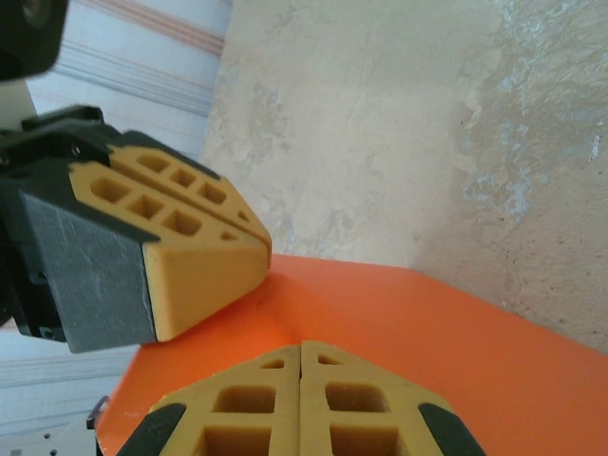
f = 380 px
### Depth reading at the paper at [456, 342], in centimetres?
14.0 centimetres

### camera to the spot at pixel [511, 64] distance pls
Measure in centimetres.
21.9 centimetres

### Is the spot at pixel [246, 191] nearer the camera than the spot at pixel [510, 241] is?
No

